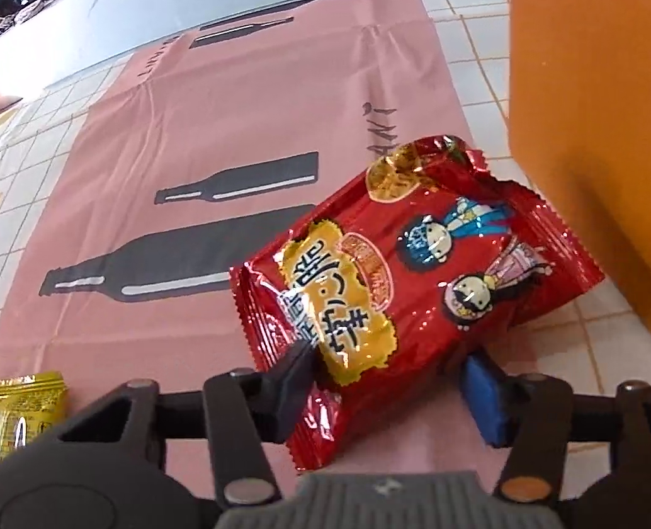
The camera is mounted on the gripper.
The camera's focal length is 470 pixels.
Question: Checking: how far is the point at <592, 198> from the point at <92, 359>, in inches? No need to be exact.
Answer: 9in

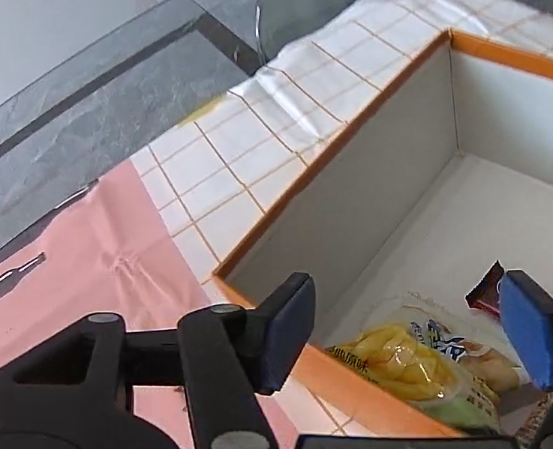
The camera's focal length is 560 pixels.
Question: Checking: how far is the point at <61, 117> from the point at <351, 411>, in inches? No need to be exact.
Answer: 51in

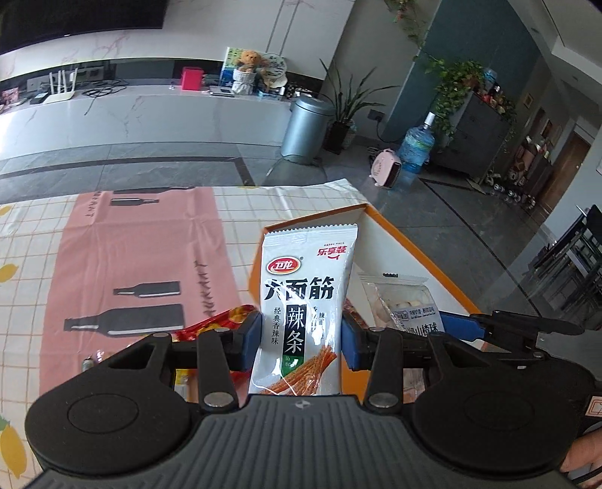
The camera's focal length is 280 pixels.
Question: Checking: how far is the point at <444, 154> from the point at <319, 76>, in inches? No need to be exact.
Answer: 59in

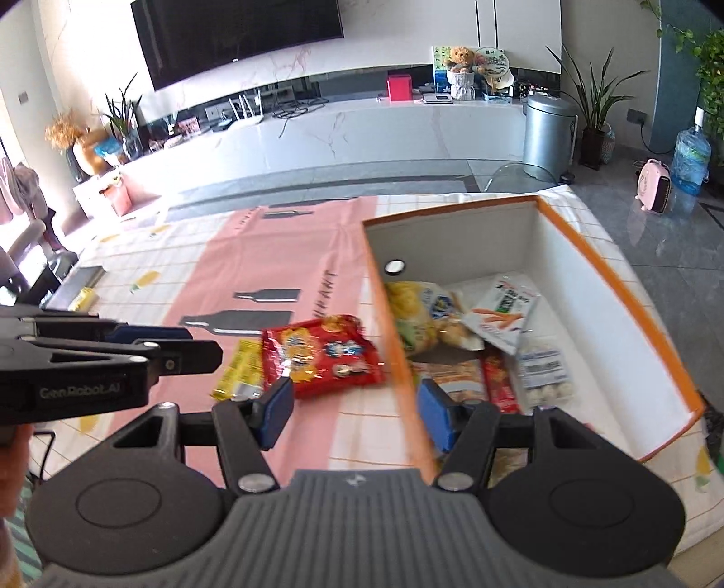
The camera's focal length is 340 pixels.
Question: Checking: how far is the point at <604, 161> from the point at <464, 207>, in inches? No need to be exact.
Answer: 75in

